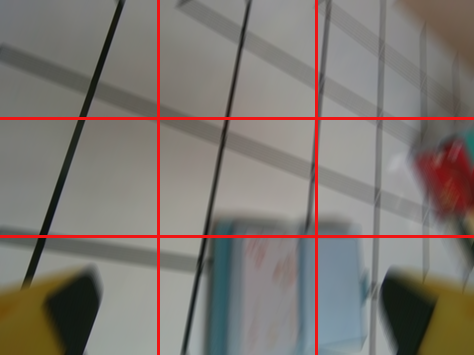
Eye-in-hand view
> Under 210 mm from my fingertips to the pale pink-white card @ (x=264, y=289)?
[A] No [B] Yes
[B]
